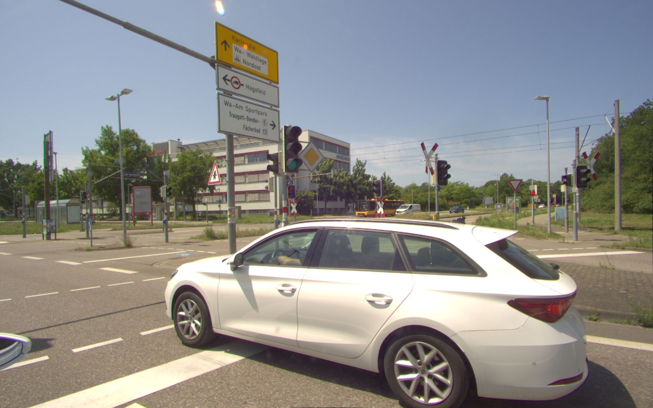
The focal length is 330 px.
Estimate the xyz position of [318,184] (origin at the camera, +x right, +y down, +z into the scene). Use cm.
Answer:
(-158, -465, 6312)

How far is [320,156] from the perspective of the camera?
9.05 metres

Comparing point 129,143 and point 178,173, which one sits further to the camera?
point 129,143

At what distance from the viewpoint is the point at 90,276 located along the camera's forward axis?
8.34 meters

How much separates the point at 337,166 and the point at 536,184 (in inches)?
1786

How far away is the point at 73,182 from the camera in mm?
65357

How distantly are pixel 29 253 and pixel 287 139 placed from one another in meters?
13.0

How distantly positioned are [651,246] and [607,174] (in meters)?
37.6

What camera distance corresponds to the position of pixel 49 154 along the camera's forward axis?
21472mm

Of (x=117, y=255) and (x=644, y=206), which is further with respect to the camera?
(x=644, y=206)

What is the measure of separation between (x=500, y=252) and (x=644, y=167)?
44894mm

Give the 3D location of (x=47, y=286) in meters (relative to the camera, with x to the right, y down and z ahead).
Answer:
(-5.99, 1.57, 7.15)

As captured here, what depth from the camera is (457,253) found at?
9.66ft

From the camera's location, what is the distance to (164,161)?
63.2m

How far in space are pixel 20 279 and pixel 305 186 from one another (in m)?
53.5

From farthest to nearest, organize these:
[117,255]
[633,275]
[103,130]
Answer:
[103,130]
[117,255]
[633,275]

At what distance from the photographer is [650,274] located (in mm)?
7908

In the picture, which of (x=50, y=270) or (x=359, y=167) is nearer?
(x=50, y=270)

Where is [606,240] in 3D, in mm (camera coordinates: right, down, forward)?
(12707, 1337, 15150)

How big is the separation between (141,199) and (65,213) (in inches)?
619

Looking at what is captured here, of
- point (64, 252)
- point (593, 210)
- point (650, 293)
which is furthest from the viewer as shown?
point (593, 210)

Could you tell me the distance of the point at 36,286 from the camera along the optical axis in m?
7.16

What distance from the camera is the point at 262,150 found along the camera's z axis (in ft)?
187
